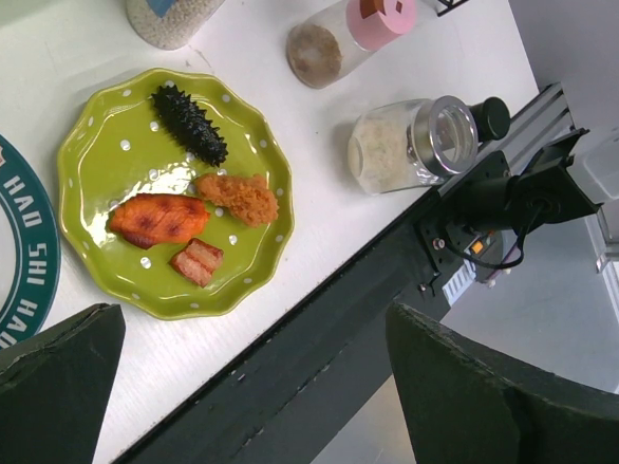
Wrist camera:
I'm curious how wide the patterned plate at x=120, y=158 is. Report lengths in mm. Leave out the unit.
189

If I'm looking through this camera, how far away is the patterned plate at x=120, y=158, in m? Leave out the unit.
0.346

